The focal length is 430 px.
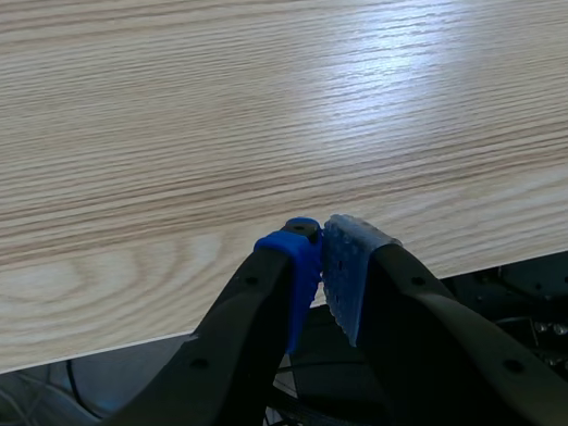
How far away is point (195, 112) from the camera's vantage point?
0.563 feet

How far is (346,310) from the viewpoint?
120mm

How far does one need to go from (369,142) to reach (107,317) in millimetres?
121

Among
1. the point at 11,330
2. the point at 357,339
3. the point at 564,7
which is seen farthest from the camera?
the point at 564,7

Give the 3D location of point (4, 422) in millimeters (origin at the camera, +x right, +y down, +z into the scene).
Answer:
(-510, 384, 775)

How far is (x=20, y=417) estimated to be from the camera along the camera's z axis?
79.8 centimetres

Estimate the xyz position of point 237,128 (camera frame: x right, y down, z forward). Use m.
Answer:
(-0.018, -0.034, 0.171)

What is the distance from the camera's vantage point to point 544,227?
0.566 feet

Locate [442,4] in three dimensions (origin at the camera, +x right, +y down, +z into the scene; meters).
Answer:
(0.071, -0.093, 0.189)

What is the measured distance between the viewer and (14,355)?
14.9cm

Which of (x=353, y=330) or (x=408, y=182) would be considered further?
(x=408, y=182)

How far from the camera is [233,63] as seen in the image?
0.581 feet

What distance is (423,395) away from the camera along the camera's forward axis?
82 millimetres

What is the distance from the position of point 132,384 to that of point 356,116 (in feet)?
2.683

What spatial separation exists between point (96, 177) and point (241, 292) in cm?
10.3

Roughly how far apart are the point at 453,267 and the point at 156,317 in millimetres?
115

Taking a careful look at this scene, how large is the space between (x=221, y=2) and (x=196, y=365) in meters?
0.162

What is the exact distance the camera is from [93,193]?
0.162 metres

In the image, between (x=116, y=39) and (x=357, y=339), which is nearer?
(x=357, y=339)

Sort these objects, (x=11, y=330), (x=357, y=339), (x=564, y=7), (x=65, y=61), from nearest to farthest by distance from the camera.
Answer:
(x=357, y=339), (x=11, y=330), (x=65, y=61), (x=564, y=7)

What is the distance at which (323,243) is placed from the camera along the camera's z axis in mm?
130

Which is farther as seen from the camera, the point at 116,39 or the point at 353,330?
the point at 116,39

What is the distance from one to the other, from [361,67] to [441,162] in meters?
0.052
